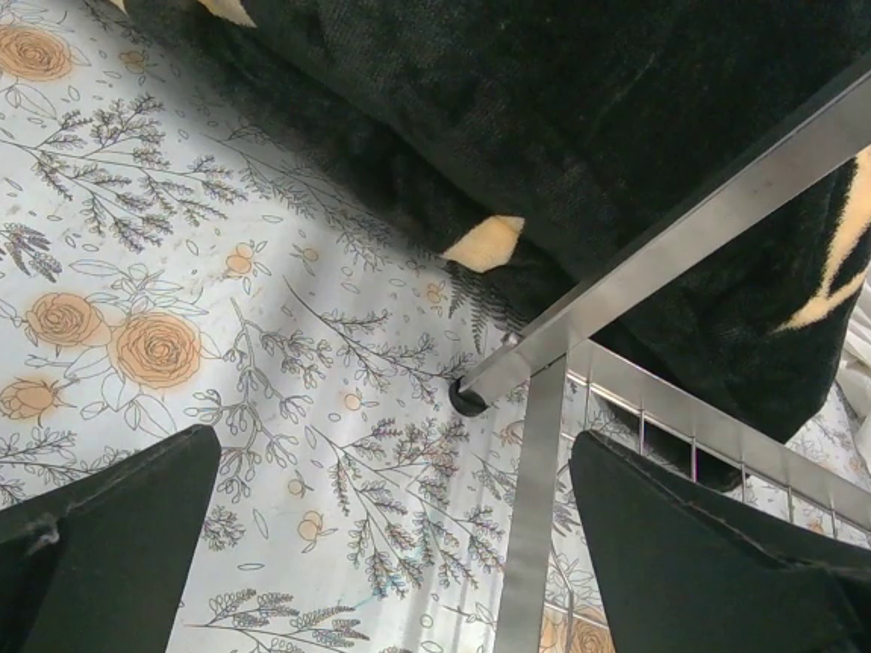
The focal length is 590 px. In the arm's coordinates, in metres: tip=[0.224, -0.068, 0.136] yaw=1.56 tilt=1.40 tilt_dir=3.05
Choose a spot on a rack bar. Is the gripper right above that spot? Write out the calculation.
Rack bar: pixel (841, 121)
Where the gripper would land: (260, 548)
Error right in the image ~ 0.101 m
Error up in the image ~ 0.086 m
Image right, in the arm's axes = (cos(yaw), sin(yaw)) = (cos(1.56), sin(1.56)) = (0.011, 1.000)
Image up, in the arm's axes = (-sin(yaw), cos(yaw)) = (-1.000, 0.011)
Move = error right * image right + error up * image up = 0.101 * (0.011, 1.000) + 0.086 * (-1.000, 0.011) = (-0.085, 0.102) m
New position = tip + move = (0.224, -0.068) + (-0.085, 0.102) = (0.139, 0.034) m
Length of the move = sqrt((-0.085)**2 + 0.102**2) = 0.133 m
Lined up (within 0.02 m)? 0.133 >= 0.02, so no
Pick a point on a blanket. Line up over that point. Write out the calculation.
Blanket: pixel (521, 135)
Where the gripper would land: (260, 548)
Error right in the image ~ 0.072 m
Error up in the image ~ 0.172 m
Image right, in the arm's axes = (cos(yaw), sin(yaw)) = (cos(1.56), sin(1.56)) = (0.011, 1.000)
Image up, in the arm's axes = (-sin(yaw), cos(yaw)) = (-1.000, 0.011)
Move = error right * image right + error up * image up = 0.072 * (0.011, 1.000) + 0.172 * (-1.000, 0.011) = (-0.171, 0.074) m
New position = tip + move = (0.224, -0.068) + (-0.171, 0.074) = (0.053, 0.006) m
Length of the move = sqrt((-0.171)**2 + 0.074**2) = 0.186 m
Lined up already (within 0.02 m)? 0.186 >= 0.02, so no
